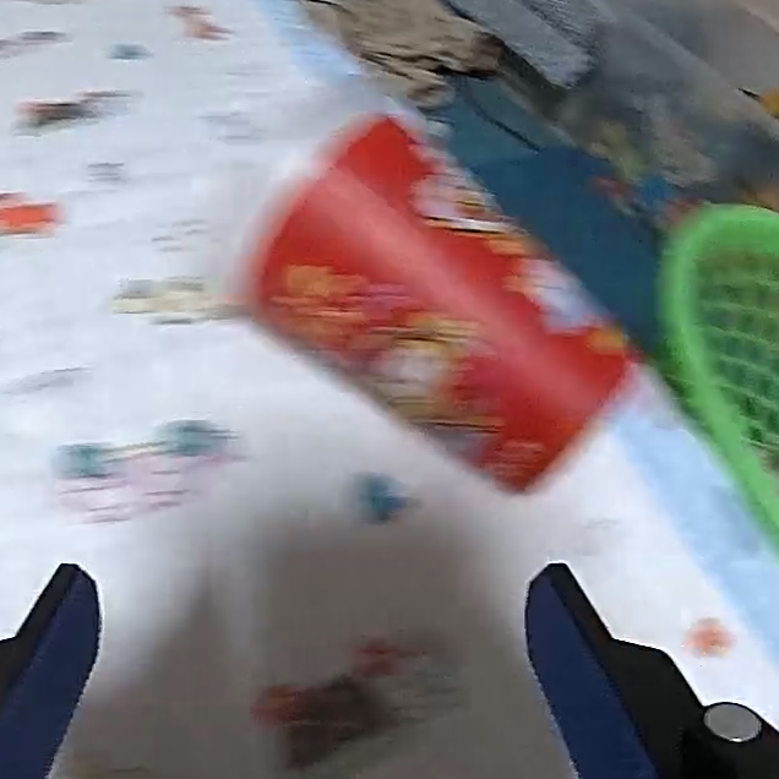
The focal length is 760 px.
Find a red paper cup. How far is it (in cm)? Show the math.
Position in the image: (386, 265)
Edge pixels: (293, 190), (586, 424)
Span in the image = √((586 - 293)² + (424 - 190)²) = 375 px
Actual span ≈ 10.1 cm
Distance from the camera = focal length × actual span / span in the image = 760 × 10.1 / 375 = 20.5 cm
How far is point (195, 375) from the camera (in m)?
0.243
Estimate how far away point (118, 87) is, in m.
0.350
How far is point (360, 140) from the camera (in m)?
0.202
